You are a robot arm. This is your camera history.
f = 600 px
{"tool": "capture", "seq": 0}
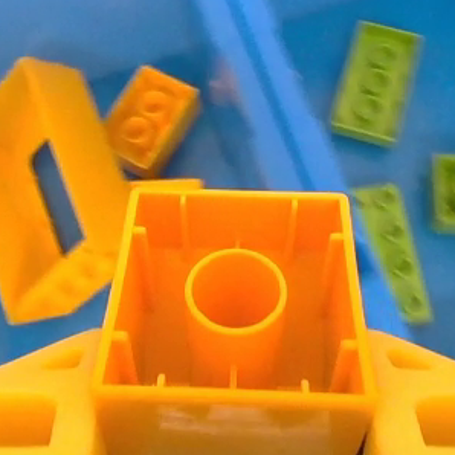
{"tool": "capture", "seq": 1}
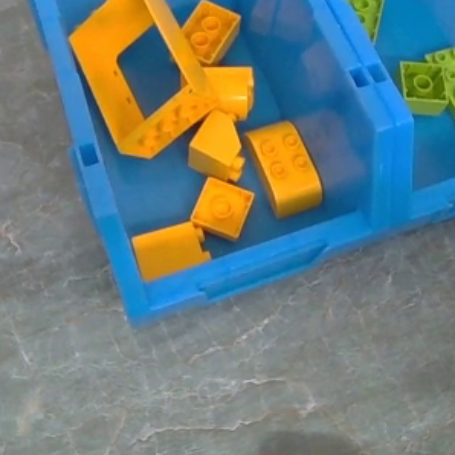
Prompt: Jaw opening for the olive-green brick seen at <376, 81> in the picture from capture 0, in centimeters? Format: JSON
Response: {"estimate_cm": 3.3}

